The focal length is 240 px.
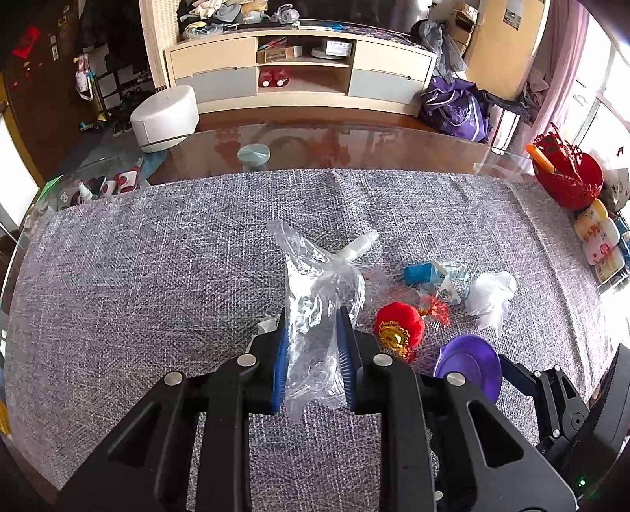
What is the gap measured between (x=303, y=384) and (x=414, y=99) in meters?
1.578

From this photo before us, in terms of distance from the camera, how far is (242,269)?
197mm

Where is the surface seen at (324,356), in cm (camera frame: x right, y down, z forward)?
(0.4, 5.4, 11.8)

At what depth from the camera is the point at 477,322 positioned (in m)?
0.184

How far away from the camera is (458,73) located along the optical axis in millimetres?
1054

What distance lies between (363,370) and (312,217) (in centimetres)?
17.4

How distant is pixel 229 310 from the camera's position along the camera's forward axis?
6.96 inches

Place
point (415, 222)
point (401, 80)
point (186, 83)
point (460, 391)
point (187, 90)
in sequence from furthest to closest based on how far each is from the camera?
point (401, 80) → point (186, 83) → point (187, 90) → point (415, 222) → point (460, 391)

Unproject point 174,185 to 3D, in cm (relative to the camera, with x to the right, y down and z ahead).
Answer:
(-16.7, -8.0, 24.4)

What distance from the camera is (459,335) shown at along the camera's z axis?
0.527 ft

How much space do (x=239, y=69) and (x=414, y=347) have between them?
1376 millimetres

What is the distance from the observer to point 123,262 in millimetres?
186

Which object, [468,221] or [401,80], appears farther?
[401,80]

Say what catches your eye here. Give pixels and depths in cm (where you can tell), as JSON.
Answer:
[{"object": "TV cabinet", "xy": [299, 67]}, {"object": "small clear bottle", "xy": [359, 245]}, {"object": "white stool", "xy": [164, 116], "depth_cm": 72.0}, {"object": "red basket", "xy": [566, 177]}, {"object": "grey cloth", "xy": [156, 296], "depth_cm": 17.5}, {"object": "crumpled clear plastic bag", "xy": [315, 311]}]

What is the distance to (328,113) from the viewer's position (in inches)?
46.69

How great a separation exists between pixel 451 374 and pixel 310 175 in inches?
9.58

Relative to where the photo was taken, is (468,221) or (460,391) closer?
(460,391)

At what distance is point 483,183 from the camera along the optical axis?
0.998ft
